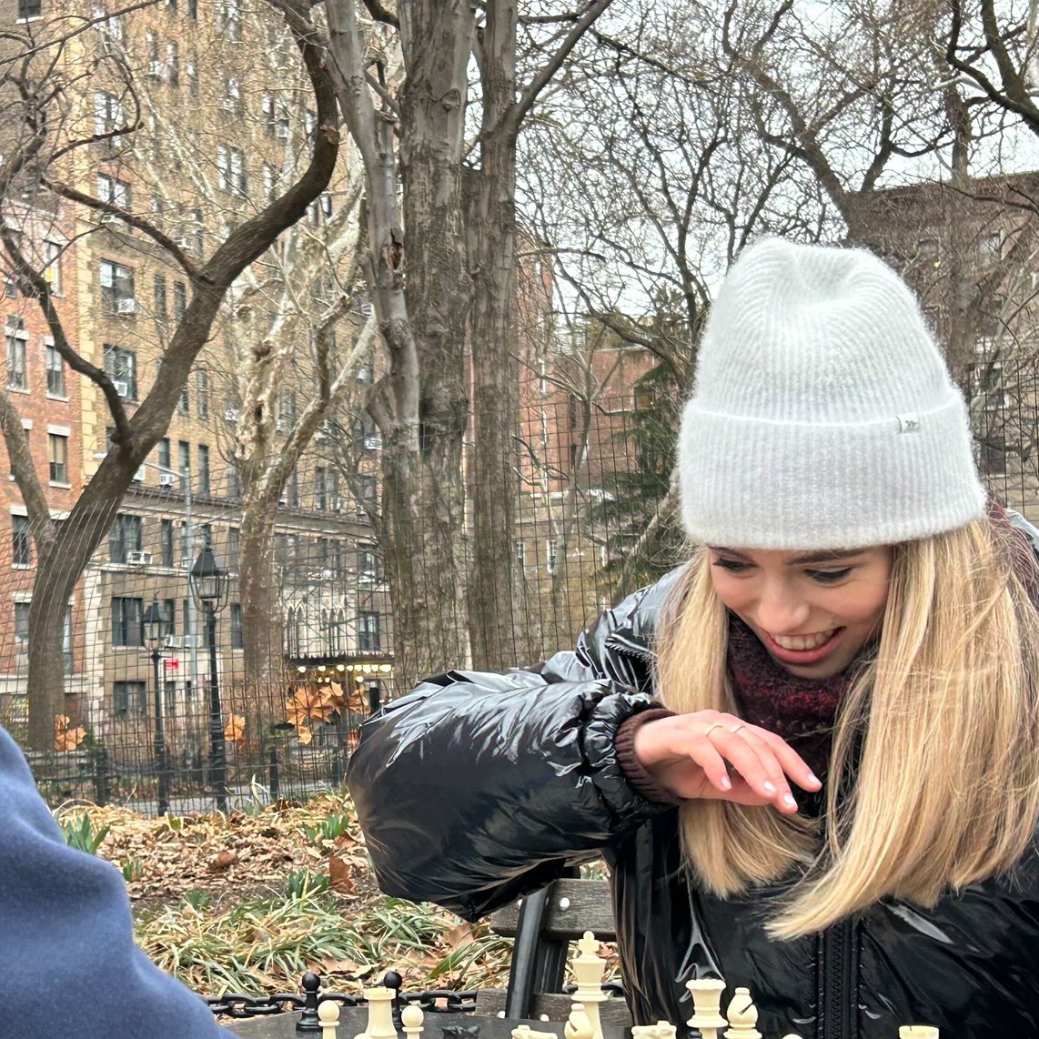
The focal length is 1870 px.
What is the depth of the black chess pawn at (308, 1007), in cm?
279.7
